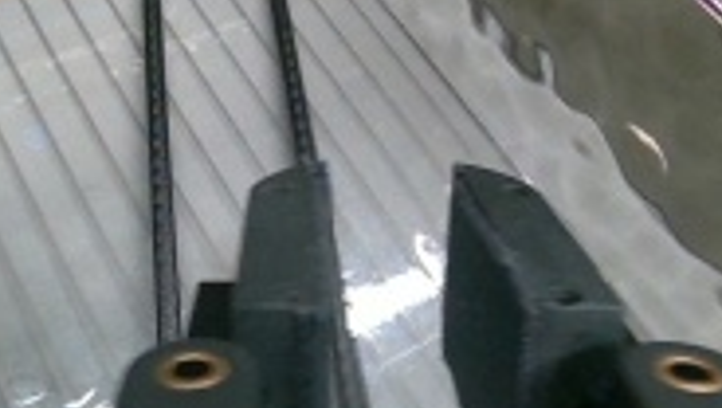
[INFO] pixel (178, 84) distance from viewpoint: 0.215 meters
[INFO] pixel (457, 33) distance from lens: 0.221 meters
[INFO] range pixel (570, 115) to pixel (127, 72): 0.110 meters
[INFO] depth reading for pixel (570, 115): 0.197 meters
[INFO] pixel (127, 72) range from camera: 0.214 meters
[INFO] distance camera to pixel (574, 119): 0.196 meters
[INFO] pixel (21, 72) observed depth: 0.208 meters
